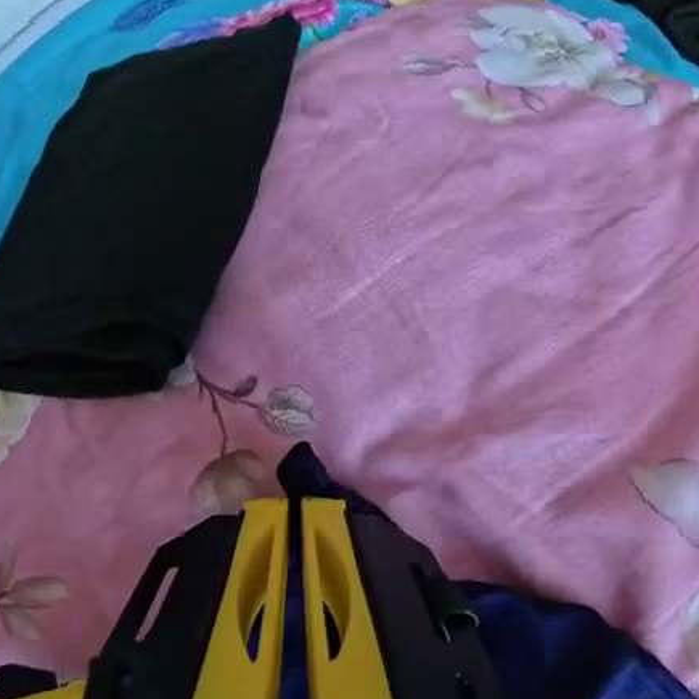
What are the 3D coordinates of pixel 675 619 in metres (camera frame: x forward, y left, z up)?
(0.131, -0.135, -0.092)

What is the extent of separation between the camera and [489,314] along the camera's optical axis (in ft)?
0.67

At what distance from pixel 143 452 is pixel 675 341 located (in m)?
0.27

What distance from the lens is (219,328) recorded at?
0.759 ft

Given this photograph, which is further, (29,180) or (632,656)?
(29,180)

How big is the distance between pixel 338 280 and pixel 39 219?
0.25m

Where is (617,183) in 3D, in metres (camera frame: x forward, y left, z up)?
(0.225, -0.145, 0.099)

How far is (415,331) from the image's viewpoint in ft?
0.68

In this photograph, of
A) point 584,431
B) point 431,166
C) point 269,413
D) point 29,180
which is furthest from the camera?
point 29,180

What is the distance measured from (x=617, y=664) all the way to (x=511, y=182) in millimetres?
227

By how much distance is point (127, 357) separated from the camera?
20.6 cm

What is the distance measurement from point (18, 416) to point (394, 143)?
0.972 feet

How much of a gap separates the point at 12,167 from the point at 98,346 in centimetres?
38.2

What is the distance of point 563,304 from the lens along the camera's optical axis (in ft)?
0.66

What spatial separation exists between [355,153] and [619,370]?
18.1 cm

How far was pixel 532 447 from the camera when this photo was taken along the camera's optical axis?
17.5 cm

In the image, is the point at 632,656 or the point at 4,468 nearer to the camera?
the point at 632,656

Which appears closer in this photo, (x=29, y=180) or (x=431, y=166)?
(x=431, y=166)

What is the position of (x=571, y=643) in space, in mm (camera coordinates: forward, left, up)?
(134, -89, -101)

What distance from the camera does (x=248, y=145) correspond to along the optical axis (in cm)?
27.2

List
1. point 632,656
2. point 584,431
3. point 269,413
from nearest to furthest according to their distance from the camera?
point 632,656, point 584,431, point 269,413

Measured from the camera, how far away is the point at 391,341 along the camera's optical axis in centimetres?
20.7

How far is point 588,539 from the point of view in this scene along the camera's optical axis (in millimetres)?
154
